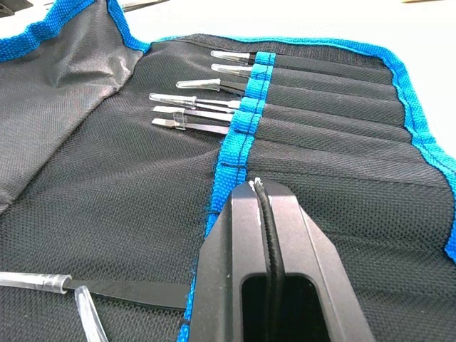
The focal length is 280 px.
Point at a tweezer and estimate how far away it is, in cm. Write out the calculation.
Pixel: (217, 85)
Edge pixels: (182, 81), (244, 89)
Apparent size = sqrt((244 - 182)**2 + (89 - 81)**2) = 63 px
Actual size ~ 3.7 cm
Distance from the camera = focal length * actual size / apparent size = 280 * 3.7 / 63 = 16.4 cm
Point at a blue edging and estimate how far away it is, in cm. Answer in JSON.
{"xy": [16, 46], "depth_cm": 15.1}
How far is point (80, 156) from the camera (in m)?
0.119
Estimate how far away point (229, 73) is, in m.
0.169
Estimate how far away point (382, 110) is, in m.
0.136
